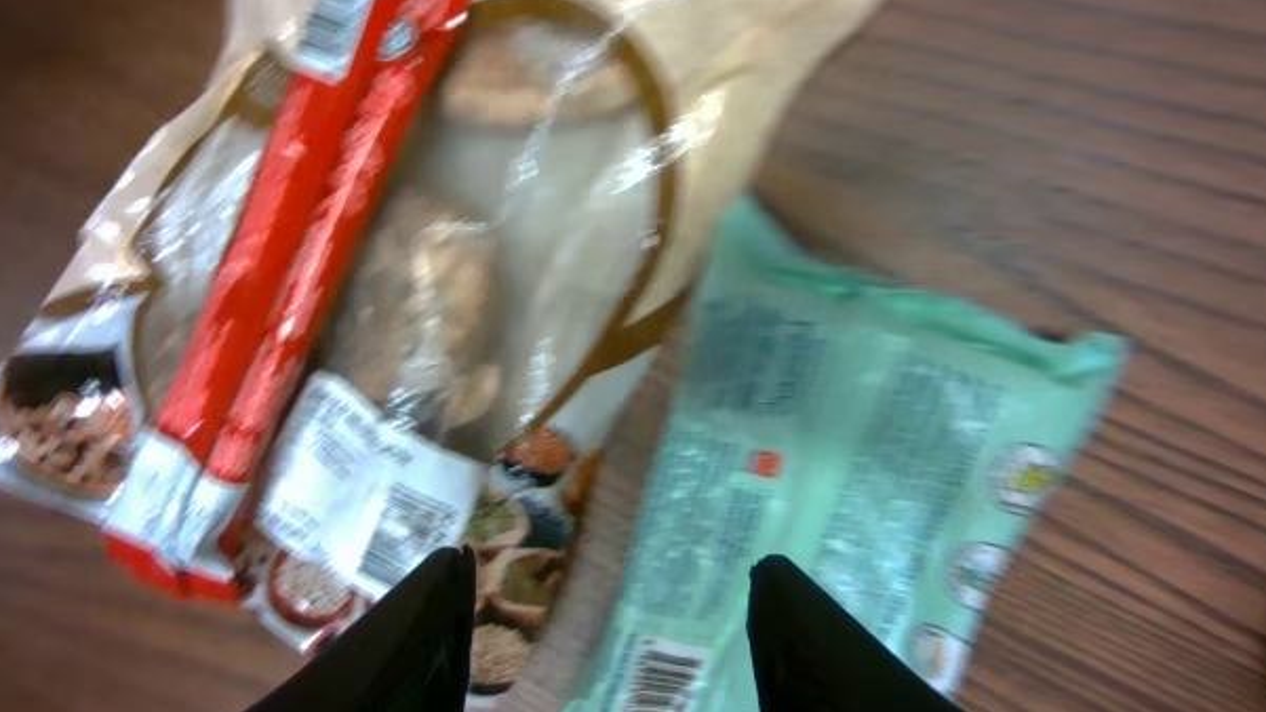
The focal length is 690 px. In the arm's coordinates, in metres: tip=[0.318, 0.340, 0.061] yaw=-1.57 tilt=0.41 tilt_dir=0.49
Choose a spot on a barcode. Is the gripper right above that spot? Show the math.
Barcode: at (335, 26)
Where the gripper would land: (663, 490)
Offset right in the picture ≈ -0.066 m
Offset up in the picture ≈ 0.093 m
Picture right, in the arm's axes = (cos(yaw), sin(yaw)) = (cos(-1.57), sin(-1.57)) = (0.001, -1.000)
Picture up, in the arm's axes = (-sin(yaw), cos(yaw)) = (1.000, 0.001)
Move = offset right × picture right + offset up × picture up = -0.066 × (0.001, -1.000) + 0.093 × (1.000, 0.001) = (0.093, 0.066) m
Target = tip + move = (0.318, 0.340) + (0.093, 0.066) = (0.411, 0.406) m
Distance to move = √(0.093² + 0.066²) = 0.114 m
Lined up (within 0.02 m)? 0.114 ≥ 0.02, so no
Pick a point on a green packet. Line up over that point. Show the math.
Green packet: at (883, 416)
Where the gripper would land: (663, 490)
Offset right in the picture ≈ 0.041 m
Offset up in the picture ≈ 0.018 m
Picture right, in the arm's axes = (cos(yaw), sin(yaw)) = (cos(-1.57), sin(-1.57)) = (0.001, -1.000)
Picture up, in the arm's axes = (-sin(yaw), cos(yaw)) = (1.000, 0.001)
Move = offset right × picture right + offset up × picture up = 0.041 × (0.001, -1.000) + 0.018 × (1.000, 0.001) = (0.018, -0.041) m
Target = tip + move = (0.318, 0.340) + (0.018, -0.041) = (0.336, 0.299) m
Distance to move = √(0.018² + (-0.041)²) = 0.045 m
Already lined up (within 0.02 m)? 0.045 ≥ 0.02, so no
